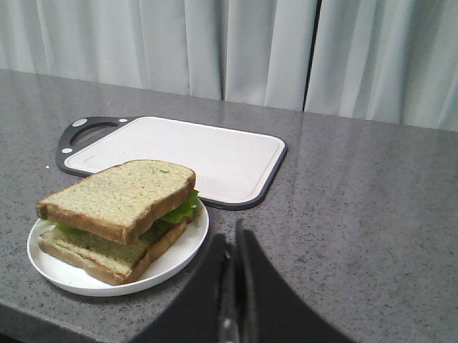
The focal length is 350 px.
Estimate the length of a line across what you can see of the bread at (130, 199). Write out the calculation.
Real size ≈ 13.7 cm
Edge pixels: (75, 227), (191, 170)
Size in pixels = sqrt((191 - 75)^2 + (227 - 170)^2) = 129 px
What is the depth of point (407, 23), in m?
0.654
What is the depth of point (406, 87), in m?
0.716
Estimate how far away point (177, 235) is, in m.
0.383
